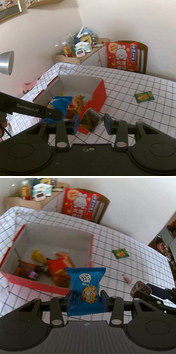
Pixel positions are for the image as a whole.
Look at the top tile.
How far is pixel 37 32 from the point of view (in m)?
0.736

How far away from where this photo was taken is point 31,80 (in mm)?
813

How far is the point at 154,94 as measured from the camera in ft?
1.292

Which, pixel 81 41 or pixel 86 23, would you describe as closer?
pixel 81 41

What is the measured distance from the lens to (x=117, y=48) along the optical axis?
3.223 feet

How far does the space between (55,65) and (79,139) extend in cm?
63.7

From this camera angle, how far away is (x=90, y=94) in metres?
0.502

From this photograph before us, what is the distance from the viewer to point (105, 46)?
1.038 meters

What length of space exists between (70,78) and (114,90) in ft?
0.754

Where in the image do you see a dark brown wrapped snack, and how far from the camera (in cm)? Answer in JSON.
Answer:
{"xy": [92, 120], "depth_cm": 13.5}

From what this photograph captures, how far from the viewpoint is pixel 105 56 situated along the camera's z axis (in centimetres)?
108.6

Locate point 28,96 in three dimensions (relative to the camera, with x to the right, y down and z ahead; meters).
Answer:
(-0.419, 0.054, 0.618)

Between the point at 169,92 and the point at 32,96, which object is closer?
the point at 169,92

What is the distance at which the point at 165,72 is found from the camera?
906 millimetres

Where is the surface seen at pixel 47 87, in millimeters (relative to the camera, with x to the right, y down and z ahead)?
(-206, -5, 488)

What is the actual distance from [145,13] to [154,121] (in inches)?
38.61

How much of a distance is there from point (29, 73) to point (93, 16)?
0.954 metres

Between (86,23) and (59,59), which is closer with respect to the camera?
(59,59)
